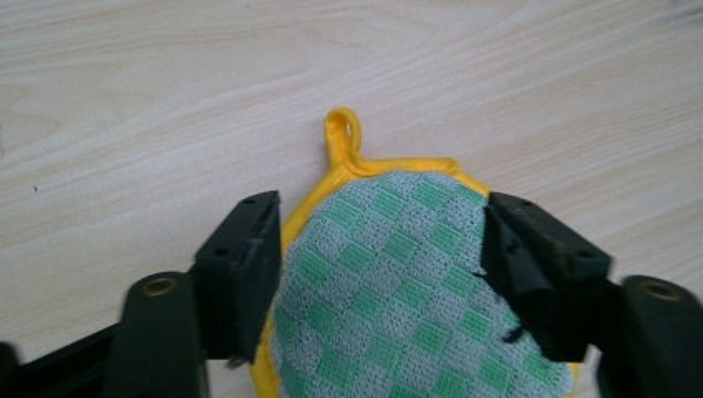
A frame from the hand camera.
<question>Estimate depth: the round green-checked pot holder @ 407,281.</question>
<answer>124 millimeters</answer>
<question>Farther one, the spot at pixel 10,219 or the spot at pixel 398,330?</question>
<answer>the spot at pixel 10,219</answer>
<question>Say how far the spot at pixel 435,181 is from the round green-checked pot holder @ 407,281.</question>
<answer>38 millimeters</answer>
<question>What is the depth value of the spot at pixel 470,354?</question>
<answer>117 millimeters</answer>
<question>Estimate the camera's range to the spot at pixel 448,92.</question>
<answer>180 millimeters</answer>
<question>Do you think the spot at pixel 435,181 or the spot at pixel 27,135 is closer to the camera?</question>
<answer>the spot at pixel 435,181</answer>
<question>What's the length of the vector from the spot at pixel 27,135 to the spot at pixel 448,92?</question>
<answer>193 millimeters</answer>
